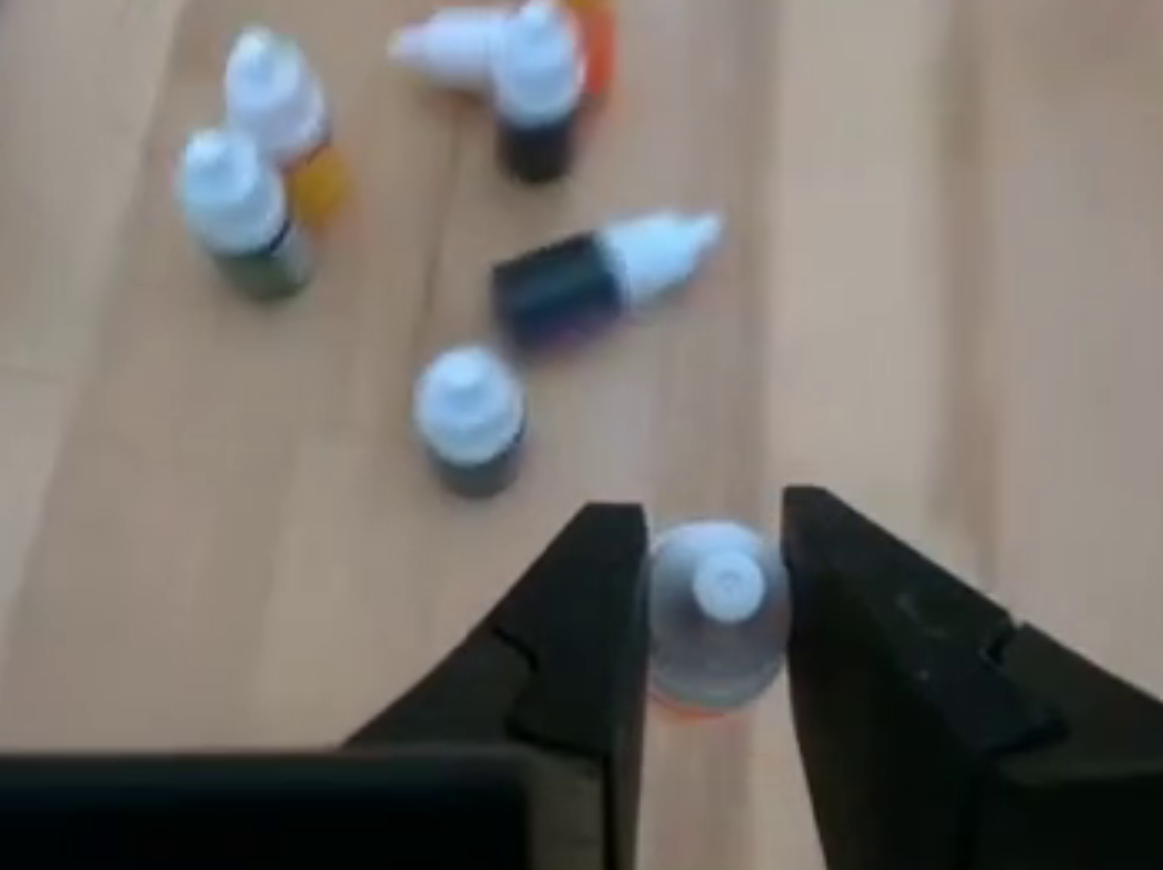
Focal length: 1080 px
Answer down or up: on screen, which way is the small white-capped bottle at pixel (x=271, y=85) from the white cap at pixel (x=471, y=401)? Answer: Up
Is the white cap at pixel (x=471, y=401) sitting left or right of the small white-capped bottle in the photo? Answer: Right
Can you confirm whether the white cap at pixel (x=471, y=401) is narrower than 4.3 centimetres? Write 1 for yes and 0 for no. Answer: 1
